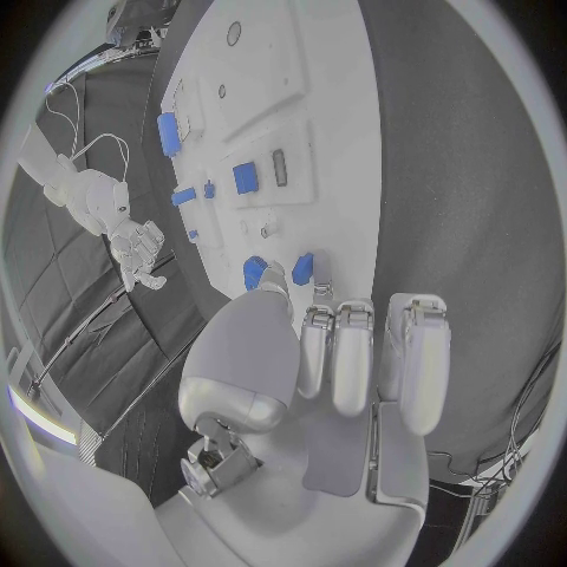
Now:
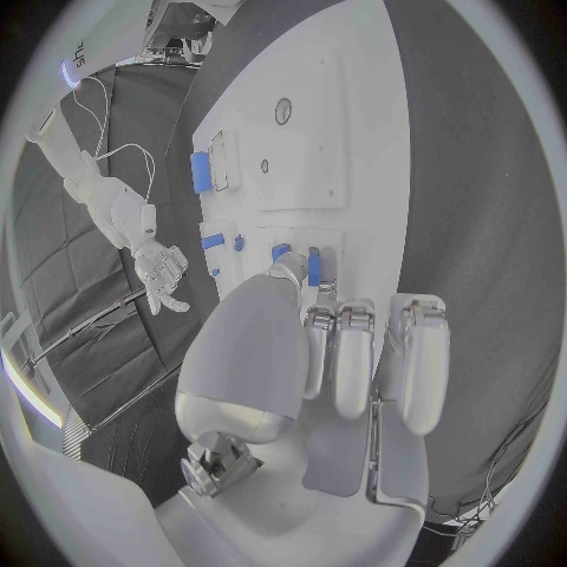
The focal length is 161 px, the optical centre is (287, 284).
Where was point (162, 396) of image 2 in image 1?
[166, 387]
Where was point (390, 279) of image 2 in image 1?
[373, 157]
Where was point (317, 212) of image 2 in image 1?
[277, 112]
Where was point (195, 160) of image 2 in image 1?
[162, 121]
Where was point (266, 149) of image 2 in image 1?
[222, 75]
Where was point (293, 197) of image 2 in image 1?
[251, 106]
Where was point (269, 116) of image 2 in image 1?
[222, 43]
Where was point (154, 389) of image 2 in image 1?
[158, 381]
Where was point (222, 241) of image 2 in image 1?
[194, 196]
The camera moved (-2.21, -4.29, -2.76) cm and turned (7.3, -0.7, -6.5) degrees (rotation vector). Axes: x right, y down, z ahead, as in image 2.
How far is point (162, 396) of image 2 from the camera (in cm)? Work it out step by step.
Match in image 1: (166, 387)
Lens distortion: too large to triangulate
Depth ≈ 79.2 cm
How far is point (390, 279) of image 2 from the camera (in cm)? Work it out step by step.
Match in image 1: (373, 157)
Lens distortion: too large to triangulate
Depth ≈ 11.4 cm
